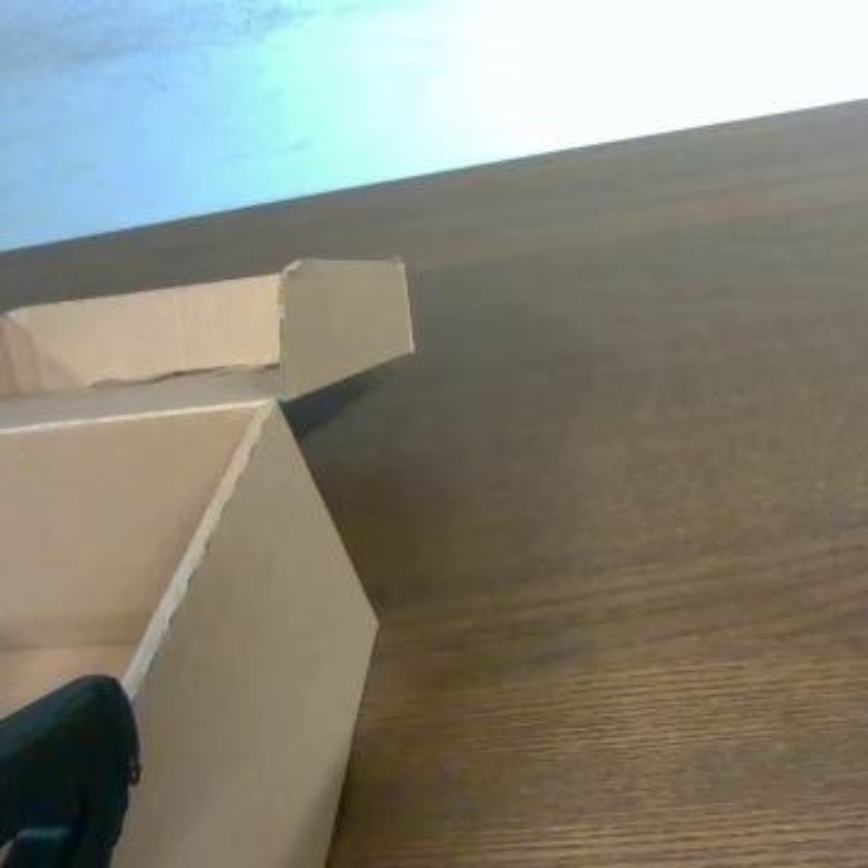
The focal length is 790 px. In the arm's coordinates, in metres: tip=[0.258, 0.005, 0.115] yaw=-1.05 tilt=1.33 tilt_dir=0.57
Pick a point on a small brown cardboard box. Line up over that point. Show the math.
Small brown cardboard box: pixel (42, 517)
Going straight down, the gripper lands: below the picture
Offset right in the picture ≈ -0.161 m
Offset up in the picture ≈ 0.114 m
Picture right, in the arm's axes = (cos(yaw), sin(yaw)) = (cos(-1.05), sin(-1.05)) = (0.498, -0.867)
Picture up, in the arm's axes = (-sin(yaw), cos(yaw)) = (0.867, 0.498)
Move = offset right × picture right + offset up × picture up = -0.161 × (0.498, -0.867) + 0.114 × (0.867, 0.498) = (0.019, 0.196) m
Goal = tip + move = (0.258, 0.005) + (0.019, 0.196) = (0.277, 0.201) m
Length of the move = √(0.019² + 0.196²) = 0.197 m
Lined up before the move (within 0.02 m)? 0.197 ≥ 0.02, so no
